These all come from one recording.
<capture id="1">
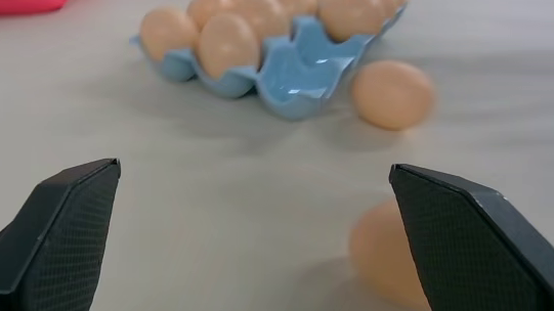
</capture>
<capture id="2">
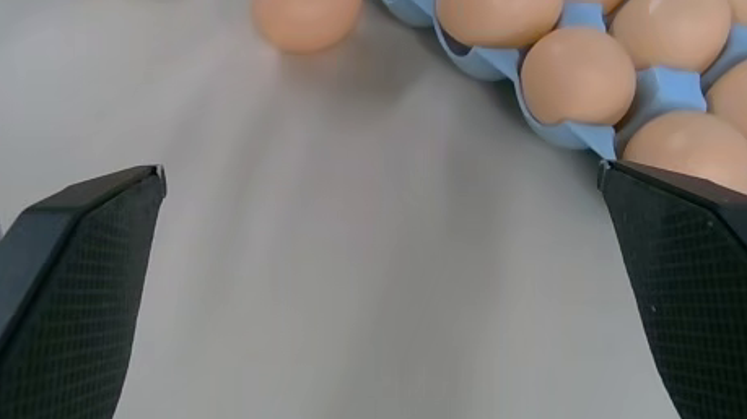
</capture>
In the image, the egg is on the right.
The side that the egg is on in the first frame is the left.
